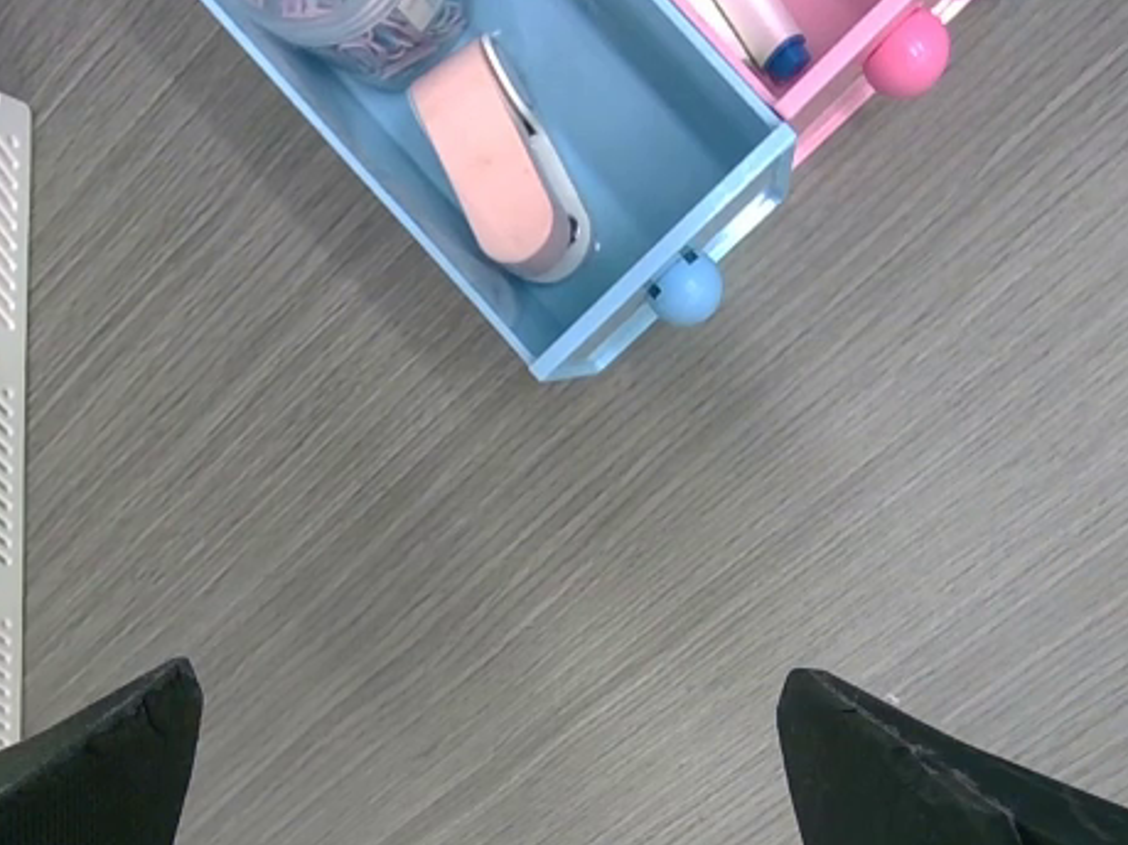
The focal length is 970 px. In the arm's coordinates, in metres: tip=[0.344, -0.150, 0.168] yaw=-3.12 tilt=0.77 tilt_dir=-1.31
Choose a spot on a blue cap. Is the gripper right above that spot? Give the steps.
Blue cap: pixel (782, 55)
Spot straight below the gripper: (614, 558)
Error right in the image ≈ 0.045 m
Error up in the image ≈ 0.137 m
Image right, in the arm's axes = (cos(yaw), sin(yaw)) = (cos(-3.12), sin(-3.12)) = (-1.000, -0.022)
Image up, in the arm's axes = (-sin(yaw), cos(yaw)) = (0.022, -1.000)
Move = error right × image right + error up × image up = 0.045 × (-1.000, -0.022) + 0.137 × (0.022, -1.000) = (-0.042, -0.138) m
Target = tip + move = (0.344, -0.150) + (-0.042, -0.138) = (0.302, -0.288) m
Distance to move = √((-0.042)² + (-0.138)²) = 0.144 m
Lined up (within 0.02 m)? 0.144 ≥ 0.02, so no
